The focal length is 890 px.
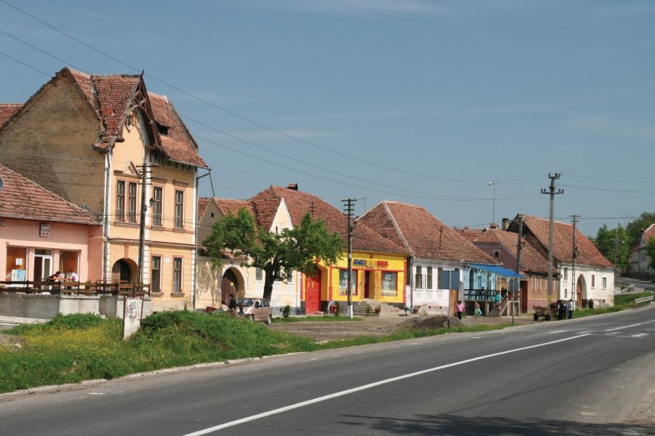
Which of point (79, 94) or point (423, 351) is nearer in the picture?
point (423, 351)

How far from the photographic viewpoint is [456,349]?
27469mm

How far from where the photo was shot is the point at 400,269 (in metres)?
63.5

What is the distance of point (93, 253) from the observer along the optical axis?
39.4m

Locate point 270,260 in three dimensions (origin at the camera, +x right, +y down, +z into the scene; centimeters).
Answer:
(-309, 230, 4816)

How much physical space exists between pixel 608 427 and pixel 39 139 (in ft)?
110

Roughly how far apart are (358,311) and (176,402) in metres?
44.8

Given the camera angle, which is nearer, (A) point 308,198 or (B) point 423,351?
(B) point 423,351

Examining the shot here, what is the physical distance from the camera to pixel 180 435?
10.8 m

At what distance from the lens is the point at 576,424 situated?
1273 centimetres

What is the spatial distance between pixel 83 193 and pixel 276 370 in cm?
2233

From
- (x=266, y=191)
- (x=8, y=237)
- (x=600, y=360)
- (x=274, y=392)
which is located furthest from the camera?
(x=266, y=191)

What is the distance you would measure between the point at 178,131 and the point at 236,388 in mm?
31479

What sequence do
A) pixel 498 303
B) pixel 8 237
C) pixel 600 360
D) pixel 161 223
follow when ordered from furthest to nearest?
1. pixel 498 303
2. pixel 161 223
3. pixel 8 237
4. pixel 600 360

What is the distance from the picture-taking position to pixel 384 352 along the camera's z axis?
26688 millimetres

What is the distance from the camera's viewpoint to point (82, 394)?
610 inches

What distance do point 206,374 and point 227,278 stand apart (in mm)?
30597

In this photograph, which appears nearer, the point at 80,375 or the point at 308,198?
the point at 80,375

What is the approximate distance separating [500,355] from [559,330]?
17998 mm

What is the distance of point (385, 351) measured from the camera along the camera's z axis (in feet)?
88.8

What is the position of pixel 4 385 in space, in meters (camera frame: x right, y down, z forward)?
(-5.55, 2.88, 15.30)

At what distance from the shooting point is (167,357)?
68.2 feet

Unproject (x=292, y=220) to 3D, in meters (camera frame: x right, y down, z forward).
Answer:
(-2.18, 0.16, 56.16)
